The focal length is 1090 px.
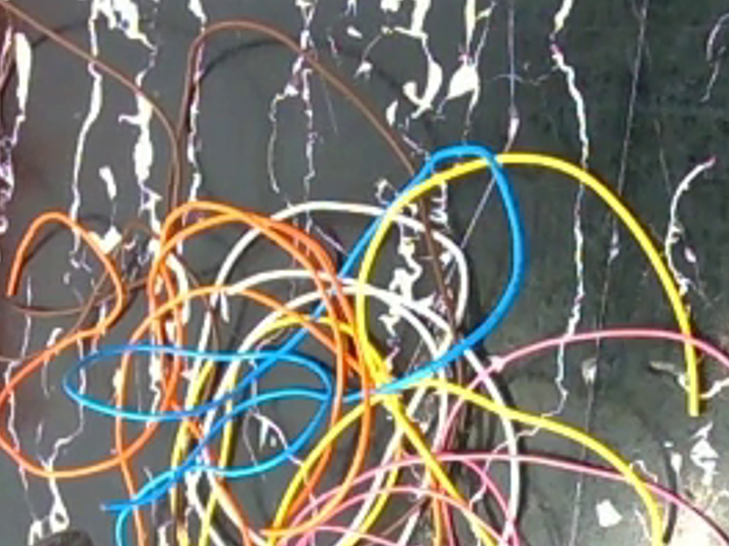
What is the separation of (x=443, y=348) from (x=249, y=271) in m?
0.08

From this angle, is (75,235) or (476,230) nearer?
(476,230)

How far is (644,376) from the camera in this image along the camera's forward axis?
255 mm

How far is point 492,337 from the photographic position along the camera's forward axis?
28.2cm

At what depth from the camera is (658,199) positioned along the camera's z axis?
25.4 cm

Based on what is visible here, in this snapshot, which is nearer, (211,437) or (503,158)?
(503,158)

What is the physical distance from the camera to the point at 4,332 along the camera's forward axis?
422mm

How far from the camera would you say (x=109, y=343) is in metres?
0.38

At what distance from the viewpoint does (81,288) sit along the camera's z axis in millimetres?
391

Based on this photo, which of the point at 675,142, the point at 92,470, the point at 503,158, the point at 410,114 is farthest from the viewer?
the point at 92,470

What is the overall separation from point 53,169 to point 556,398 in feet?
0.71

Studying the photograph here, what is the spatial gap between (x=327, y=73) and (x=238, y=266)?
6.6cm

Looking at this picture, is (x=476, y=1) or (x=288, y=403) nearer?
(x=476, y=1)

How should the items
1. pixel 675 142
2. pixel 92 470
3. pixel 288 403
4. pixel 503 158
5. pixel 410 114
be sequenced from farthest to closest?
pixel 92 470 > pixel 288 403 > pixel 410 114 > pixel 503 158 > pixel 675 142

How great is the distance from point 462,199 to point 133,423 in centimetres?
15.3

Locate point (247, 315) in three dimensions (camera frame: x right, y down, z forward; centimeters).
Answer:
(-3.6, 1.4, 33.9)

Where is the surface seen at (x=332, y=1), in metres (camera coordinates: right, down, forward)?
(-0.009, -0.076, 0.318)

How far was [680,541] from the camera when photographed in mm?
248

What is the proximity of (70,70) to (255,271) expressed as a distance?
0.371 ft

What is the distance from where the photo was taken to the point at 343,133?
1.032 feet

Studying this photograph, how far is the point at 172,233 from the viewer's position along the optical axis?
36.0 centimetres

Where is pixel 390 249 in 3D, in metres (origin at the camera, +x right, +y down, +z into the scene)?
(0.007, -0.006, 0.304)

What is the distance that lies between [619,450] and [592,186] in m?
0.07
